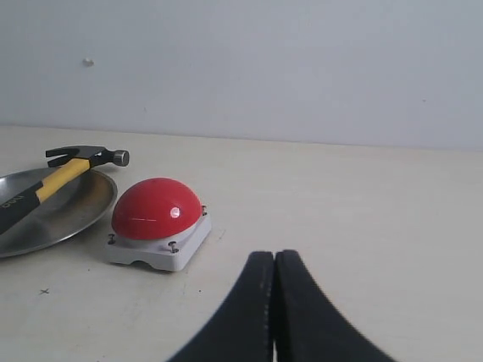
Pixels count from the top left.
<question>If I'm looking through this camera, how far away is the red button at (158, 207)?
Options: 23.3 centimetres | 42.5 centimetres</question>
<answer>42.5 centimetres</answer>
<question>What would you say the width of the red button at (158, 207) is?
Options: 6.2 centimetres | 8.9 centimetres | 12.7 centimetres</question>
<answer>8.9 centimetres</answer>
